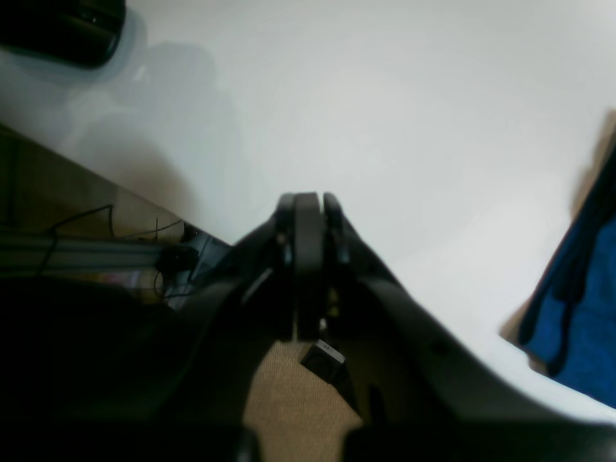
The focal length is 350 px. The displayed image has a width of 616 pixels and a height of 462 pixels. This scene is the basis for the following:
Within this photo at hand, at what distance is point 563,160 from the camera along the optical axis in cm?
20.1

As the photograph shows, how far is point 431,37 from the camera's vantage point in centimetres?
22.1

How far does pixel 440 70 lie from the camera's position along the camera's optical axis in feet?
0.714

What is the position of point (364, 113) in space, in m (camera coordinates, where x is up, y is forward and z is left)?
(0.075, 0.223, -0.036)

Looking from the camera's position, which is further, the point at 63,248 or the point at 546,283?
the point at 63,248

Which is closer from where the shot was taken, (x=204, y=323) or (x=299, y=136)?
(x=204, y=323)

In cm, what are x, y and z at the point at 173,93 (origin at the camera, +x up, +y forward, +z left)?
(9.7, 24.6, 9.5)

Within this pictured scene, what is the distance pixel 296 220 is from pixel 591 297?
18.7cm

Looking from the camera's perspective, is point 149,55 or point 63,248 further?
point 63,248

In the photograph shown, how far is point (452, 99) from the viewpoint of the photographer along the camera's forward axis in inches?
8.43

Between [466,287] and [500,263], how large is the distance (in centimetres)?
2.3

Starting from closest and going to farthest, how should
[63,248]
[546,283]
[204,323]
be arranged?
1. [204,323]
2. [546,283]
3. [63,248]

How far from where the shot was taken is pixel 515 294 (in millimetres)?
195

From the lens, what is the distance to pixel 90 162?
0.242 metres

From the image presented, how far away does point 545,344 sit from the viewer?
0.187 meters

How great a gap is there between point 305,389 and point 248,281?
93.3 centimetres

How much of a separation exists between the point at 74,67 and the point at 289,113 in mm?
164

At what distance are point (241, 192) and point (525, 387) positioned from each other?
7.90 inches

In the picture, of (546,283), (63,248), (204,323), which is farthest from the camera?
(63,248)

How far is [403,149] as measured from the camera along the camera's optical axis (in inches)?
8.49

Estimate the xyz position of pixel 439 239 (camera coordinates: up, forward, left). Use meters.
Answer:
(-0.005, 0.205, -0.077)

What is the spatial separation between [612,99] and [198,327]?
256mm

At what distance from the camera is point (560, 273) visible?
0.194 m
